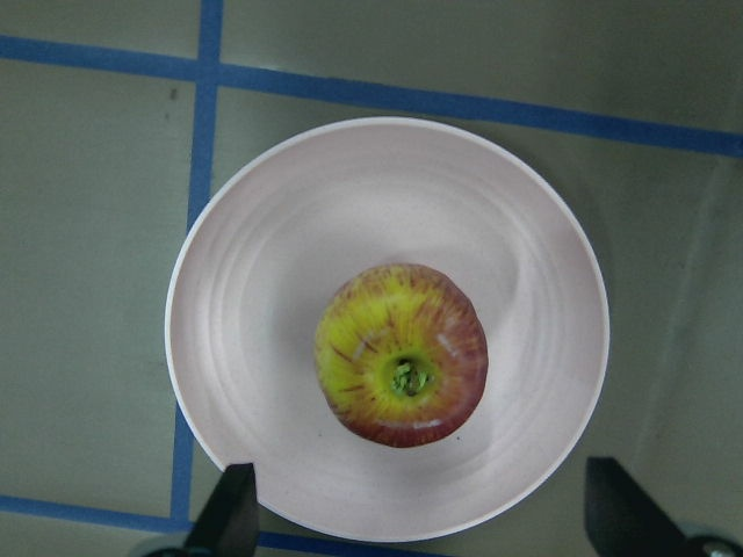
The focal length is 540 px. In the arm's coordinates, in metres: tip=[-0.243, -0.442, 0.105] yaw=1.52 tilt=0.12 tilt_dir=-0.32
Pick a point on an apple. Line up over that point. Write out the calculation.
Apple: at (402, 355)
Where the gripper would land: (411, 416)
Error right in the image: about -0.004 m
Error up in the image: about 0.022 m
Image right, in the arm's axes = (cos(yaw), sin(yaw)) = (cos(1.52), sin(1.52)) = (0.051, 0.999)
Image up, in the arm's axes = (-sin(yaw), cos(yaw)) = (-0.999, 0.051)
Move = error right * image right + error up * image up = -0.004 * (0.051, 0.999) + 0.022 * (-0.999, 0.051) = (-0.022, -0.003) m
Target = tip + move = (-0.243, -0.442) + (-0.022, -0.003) = (-0.265, -0.445) m
Length of the move = sqrt((-0.022)^2 + (-0.003)^2) = 0.022 m
Lined up before the move (within 0.02 m)? 0.022 >= 0.02, so no
